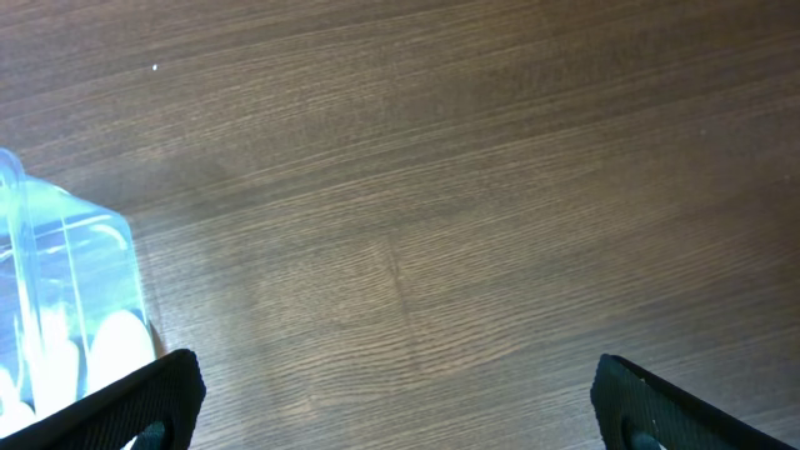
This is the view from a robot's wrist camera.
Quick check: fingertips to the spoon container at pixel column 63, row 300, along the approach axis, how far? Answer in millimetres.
roughly 151 millimetres
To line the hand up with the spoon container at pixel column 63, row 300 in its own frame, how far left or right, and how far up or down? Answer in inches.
8.9 inches to the left, 3.5 inches down
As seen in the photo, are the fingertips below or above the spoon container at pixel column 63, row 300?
below
